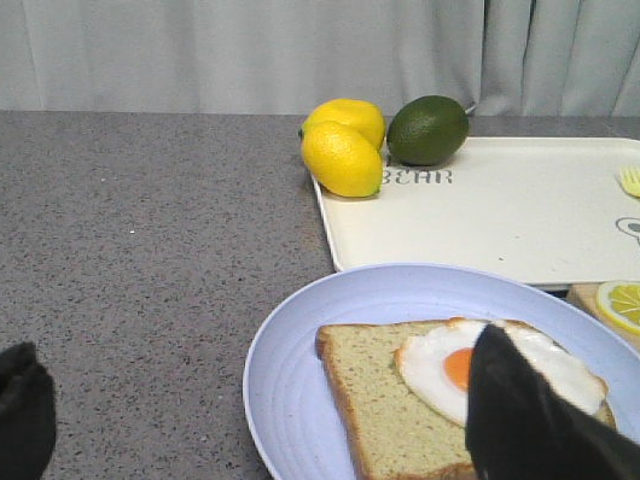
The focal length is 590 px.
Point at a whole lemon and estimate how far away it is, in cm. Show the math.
Position in the image: (338, 156)
Edges: (309, 127), (375, 192)
Apparent size = sqrt((375 - 309)^2 + (192 - 127)^2) = 93 px
Actual size ≈ 8.4 cm
Depth = focal length * actual size / apparent size = 590 * 8.4 / 93 = 53.3 cm
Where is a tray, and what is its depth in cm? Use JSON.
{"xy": [534, 211], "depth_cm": 53.1}
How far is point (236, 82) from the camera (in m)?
0.70
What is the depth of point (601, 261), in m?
0.47
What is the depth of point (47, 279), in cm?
42.8
